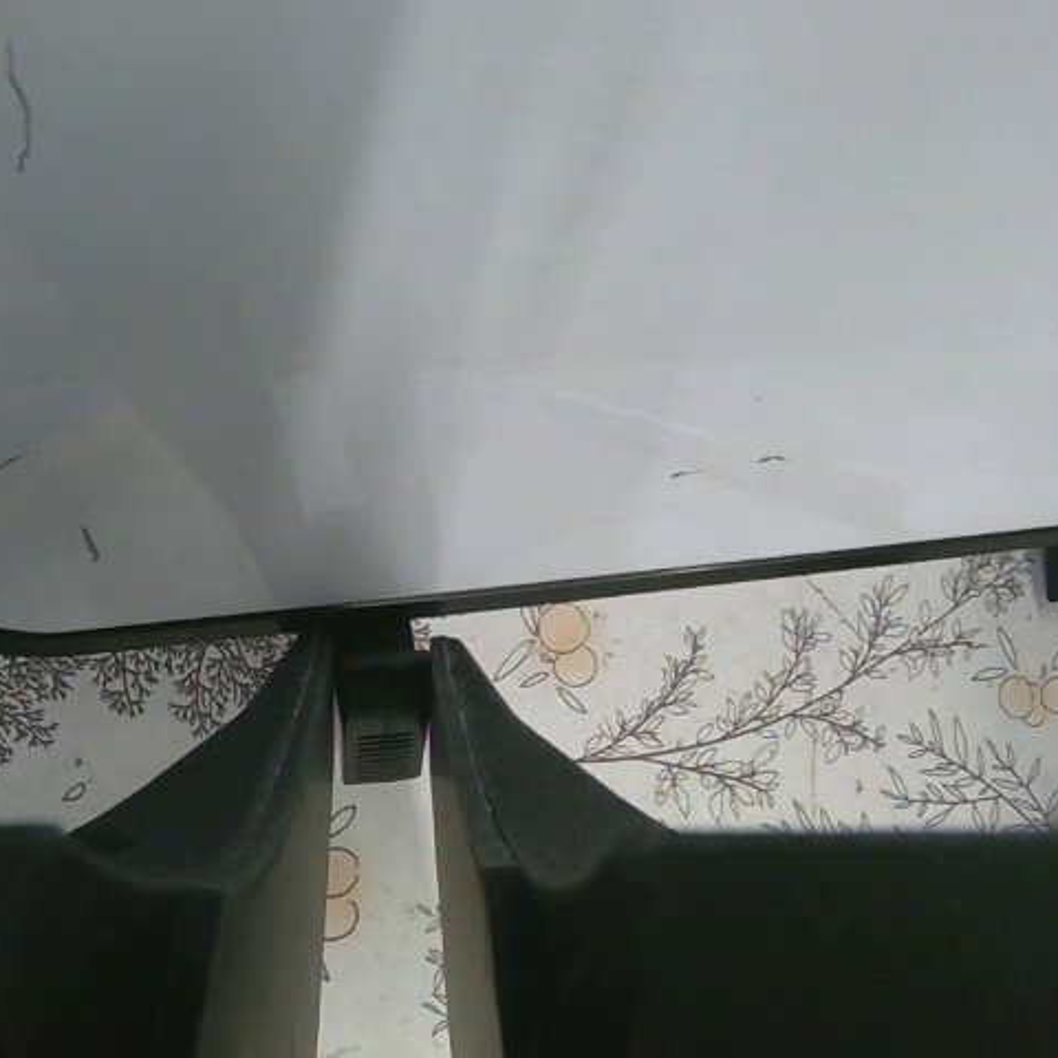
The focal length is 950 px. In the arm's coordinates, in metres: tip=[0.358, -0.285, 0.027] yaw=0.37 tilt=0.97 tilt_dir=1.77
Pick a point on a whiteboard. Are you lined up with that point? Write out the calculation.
Whiteboard: pixel (322, 303)
Where the gripper would land, going straight down: (387, 658)
Offset right in the picture ≈ -0.020 m
Offset up in the picture ≈ 0.037 m
Picture right, in the arm's axes = (cos(yaw), sin(yaw)) = (cos(0.37), sin(0.37)) = (0.932, 0.362)
Picture up, in the arm's axes = (-sin(yaw), cos(yaw)) = (-0.362, 0.932)
Move = offset right * picture right + offset up * picture up = -0.020 * (0.932, 0.362) + 0.037 * (-0.362, 0.932) = (-0.032, 0.027) m
Goal = tip + move = (0.358, -0.285) + (-0.032, 0.027) = (0.326, -0.258) m
Length of the move = sqrt((-0.032)^2 + 0.027^2) = 0.042 m
Lined up (within 0.02 m)? 0.042 >= 0.02, so no
